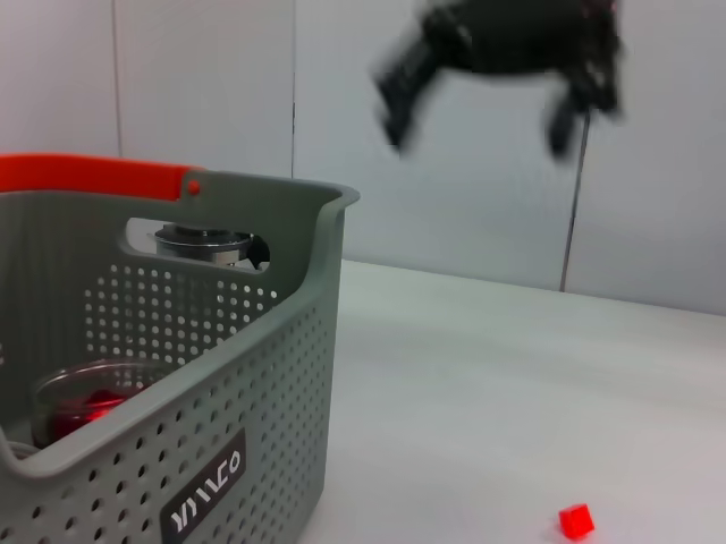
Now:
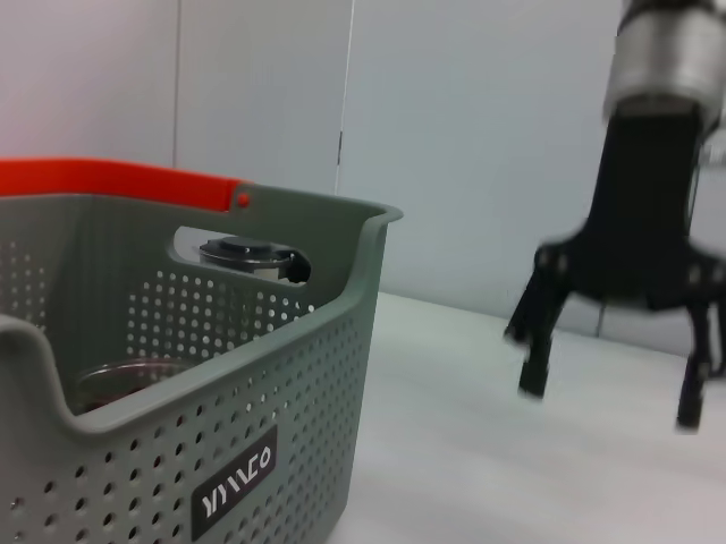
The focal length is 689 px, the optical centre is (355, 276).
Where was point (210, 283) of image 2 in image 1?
[167, 275]
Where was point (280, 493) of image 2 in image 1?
[254, 493]
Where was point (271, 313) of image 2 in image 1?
[233, 301]
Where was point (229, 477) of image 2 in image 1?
[198, 489]
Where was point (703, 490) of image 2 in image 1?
[671, 441]
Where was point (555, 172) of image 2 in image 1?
[512, 130]
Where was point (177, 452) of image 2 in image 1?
[140, 475]
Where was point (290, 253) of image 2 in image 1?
[250, 234]
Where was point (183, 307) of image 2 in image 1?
[141, 300]
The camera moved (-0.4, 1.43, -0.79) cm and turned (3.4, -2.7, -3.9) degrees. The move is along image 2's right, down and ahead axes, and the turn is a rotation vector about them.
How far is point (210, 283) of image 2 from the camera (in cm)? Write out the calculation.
In image 1: (167, 275)
Lens distortion: small
Without the rotation = (167, 275) rotated by (-3.4, 2.7, 3.9) degrees = (200, 304)
Parallax in y = 304 - 283 = 21 px
Pixels from centre = 304 - 276 = 28 px
Depth = (focal length * move down - pixels from centre * move ahead) / parallax = (689 * 1.43 - 28 * (-0.79)) / 21 = (985.27 - (-22.12)) / 21 = 1007.39 / 21 = 48.0 cm
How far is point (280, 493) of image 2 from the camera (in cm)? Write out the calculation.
In image 1: (254, 493)
Lens distortion: small
Without the rotation = (254, 493) rotated by (-3.4, 2.7, 3.9) degrees = (269, 531)
Parallax in y = 531 - 493 = 38 px
Pixels from centre = 531 - 276 = 255 px
Depth = (focal length * move down - pixels from centre * move ahead) / parallax = (689 * 1.43 - 255 * (-0.79)) / 38 = (985.27 - (-201.45)) / 38 = 1186.72 / 38 = 31.2 cm
